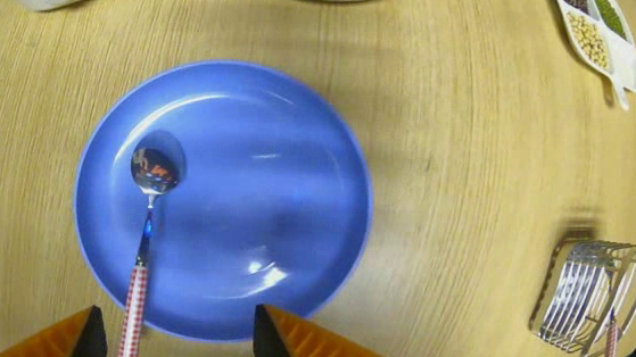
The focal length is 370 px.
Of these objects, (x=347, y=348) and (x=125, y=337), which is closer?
(x=347, y=348)

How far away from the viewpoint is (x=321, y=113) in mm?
246

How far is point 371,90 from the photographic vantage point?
0.28 m

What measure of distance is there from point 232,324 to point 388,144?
0.18m

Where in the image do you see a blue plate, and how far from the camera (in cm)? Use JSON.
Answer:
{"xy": [269, 196], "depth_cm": 25.6}

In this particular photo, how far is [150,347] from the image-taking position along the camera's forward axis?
0.826 ft

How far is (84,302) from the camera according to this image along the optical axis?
249 millimetres

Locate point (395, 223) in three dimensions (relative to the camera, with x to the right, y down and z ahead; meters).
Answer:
(0.059, 0.037, 0.271)

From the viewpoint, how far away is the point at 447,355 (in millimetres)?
272

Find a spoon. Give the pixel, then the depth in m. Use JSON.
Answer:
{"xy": [143, 241], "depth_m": 0.235}

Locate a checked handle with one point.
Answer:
(606, 355)

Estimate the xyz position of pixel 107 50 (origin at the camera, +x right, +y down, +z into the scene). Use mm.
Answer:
(-170, -128, 261)

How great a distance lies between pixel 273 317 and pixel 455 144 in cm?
21.0

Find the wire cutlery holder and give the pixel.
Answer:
(589, 295)

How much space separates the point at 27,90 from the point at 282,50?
234 mm

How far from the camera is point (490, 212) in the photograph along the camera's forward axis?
278 millimetres

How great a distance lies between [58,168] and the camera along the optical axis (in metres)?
0.25

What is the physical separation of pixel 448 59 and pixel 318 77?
11.5cm

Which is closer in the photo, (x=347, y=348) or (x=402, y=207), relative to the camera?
(x=347, y=348)

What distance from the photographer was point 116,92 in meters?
0.26
